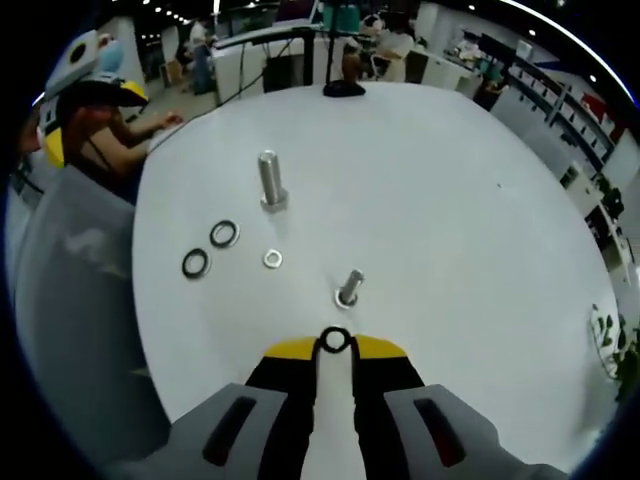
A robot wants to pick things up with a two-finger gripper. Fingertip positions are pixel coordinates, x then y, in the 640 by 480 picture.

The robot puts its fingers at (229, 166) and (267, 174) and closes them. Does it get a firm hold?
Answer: No

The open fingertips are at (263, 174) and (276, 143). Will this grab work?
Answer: No

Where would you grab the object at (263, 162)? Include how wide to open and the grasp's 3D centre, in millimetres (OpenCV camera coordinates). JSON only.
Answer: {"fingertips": [[255, 185], [285, 175]], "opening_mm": 33, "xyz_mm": [-58, -66, 204]}

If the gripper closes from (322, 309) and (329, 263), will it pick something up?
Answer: No

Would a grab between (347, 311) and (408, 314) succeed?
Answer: No

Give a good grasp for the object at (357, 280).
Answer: [[322, 291], [376, 288]]

